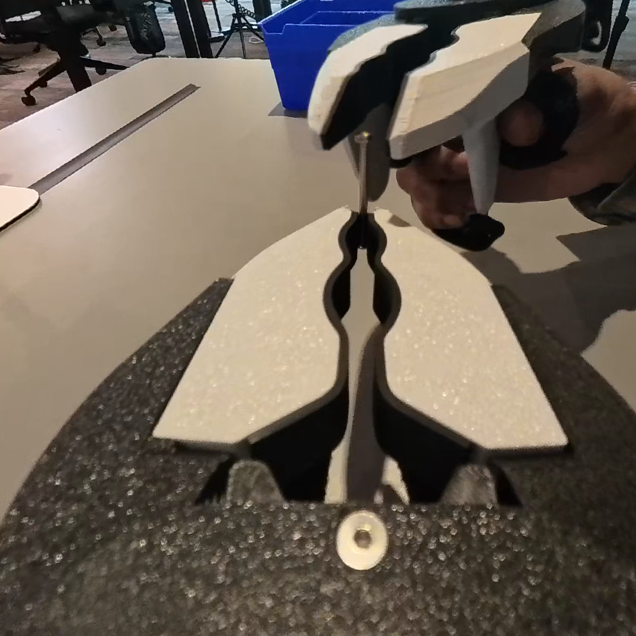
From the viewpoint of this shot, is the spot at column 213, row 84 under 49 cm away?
nope
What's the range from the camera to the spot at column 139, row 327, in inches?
11.6 in
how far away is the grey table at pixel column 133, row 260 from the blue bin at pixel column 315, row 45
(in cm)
31.0 cm
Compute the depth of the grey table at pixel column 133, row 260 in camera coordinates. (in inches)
13.4 in
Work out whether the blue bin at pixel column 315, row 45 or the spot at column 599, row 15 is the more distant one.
the spot at column 599, row 15
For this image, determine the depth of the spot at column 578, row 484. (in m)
0.060 m
